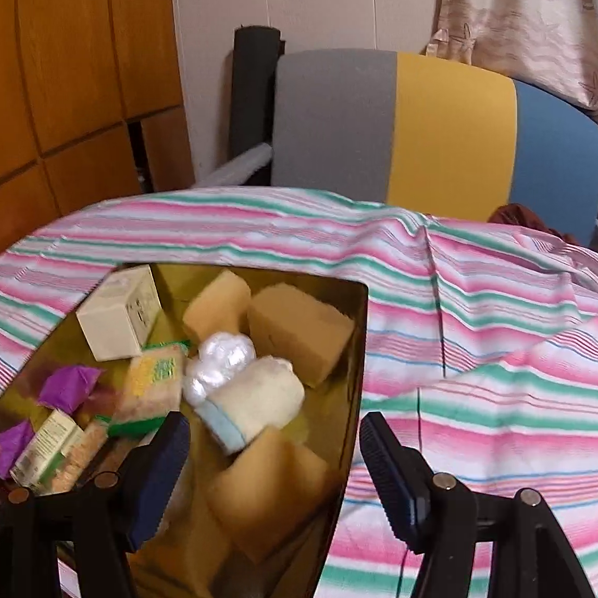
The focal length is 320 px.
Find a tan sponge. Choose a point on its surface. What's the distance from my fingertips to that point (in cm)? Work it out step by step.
Where the fingertips would meet: pixel (275, 418), depth ≈ 12.9 cm
Tan sponge: pixel (290, 325), depth ≈ 24.1 cm
Ahead = object depth - fingertip depth = 24.1 - 12.9 = 11.2 cm
Right of the fingertips ≈ 1.2 cm
Down from the fingertips ≈ -4.0 cm
Total distance = √(ahead² + right² + down²) = √(11.2² + 1.2² + (-4.0)²) = 12.0 cm
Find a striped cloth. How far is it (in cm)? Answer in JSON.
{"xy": [536, 365], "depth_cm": 23.4}
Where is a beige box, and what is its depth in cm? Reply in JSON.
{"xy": [117, 315], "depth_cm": 24.6}
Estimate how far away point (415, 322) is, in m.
0.294
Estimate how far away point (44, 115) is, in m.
0.550
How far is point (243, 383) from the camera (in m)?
0.208
